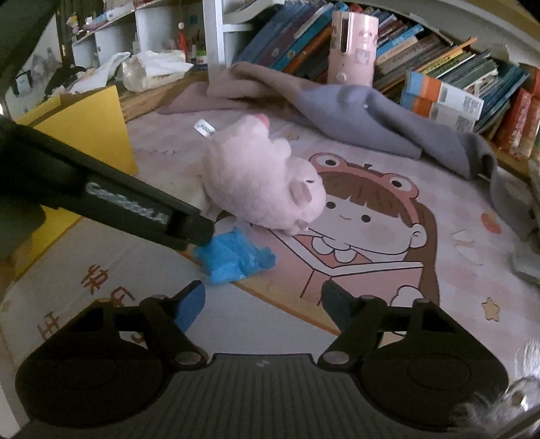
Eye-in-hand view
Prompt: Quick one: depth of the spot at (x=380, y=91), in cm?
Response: about 39.7 cm

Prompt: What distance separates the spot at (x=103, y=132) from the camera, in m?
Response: about 0.225 m

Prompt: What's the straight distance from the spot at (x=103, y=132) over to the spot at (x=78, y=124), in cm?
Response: about 3.5 cm

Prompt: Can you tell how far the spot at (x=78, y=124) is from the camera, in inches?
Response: about 7.6 in

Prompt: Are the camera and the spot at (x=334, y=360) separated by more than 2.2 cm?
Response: yes

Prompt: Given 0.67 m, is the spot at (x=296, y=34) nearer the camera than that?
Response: yes

